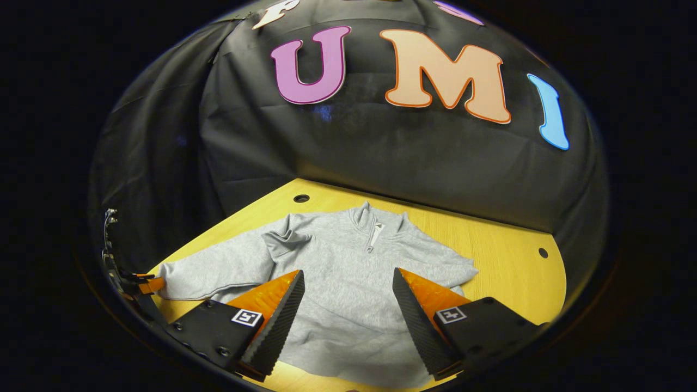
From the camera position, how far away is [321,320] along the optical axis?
215mm

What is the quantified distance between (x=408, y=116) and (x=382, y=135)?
3.91 inches

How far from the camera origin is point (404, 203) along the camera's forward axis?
1.870 feet

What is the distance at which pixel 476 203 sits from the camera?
0.448 meters

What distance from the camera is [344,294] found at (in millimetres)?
254

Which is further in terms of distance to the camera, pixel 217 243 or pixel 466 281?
pixel 217 243

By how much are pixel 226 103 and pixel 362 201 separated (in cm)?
69.9

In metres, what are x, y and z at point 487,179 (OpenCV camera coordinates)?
(0.404, -0.070, 0.392)

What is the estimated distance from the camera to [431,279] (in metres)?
0.264

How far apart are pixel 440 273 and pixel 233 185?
33.95 inches

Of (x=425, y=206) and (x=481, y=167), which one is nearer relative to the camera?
(x=481, y=167)

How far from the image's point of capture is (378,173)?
542 millimetres

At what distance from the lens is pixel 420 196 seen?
52.6cm

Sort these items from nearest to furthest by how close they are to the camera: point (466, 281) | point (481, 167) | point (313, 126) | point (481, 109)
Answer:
point (466, 281), point (481, 109), point (481, 167), point (313, 126)

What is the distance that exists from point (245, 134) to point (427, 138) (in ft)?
2.142

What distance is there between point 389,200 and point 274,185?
1.633 feet

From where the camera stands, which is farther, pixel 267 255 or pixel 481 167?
pixel 481 167

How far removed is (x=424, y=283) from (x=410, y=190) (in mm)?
457

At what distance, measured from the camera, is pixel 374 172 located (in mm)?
545

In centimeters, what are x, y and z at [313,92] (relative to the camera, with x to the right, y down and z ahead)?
(-11.1, -37.6, 43.3)

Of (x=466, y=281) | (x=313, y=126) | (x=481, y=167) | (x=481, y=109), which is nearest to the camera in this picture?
(x=466, y=281)

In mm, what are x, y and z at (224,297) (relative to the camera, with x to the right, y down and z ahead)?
(-257, 225, 231)

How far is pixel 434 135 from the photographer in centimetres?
40.4
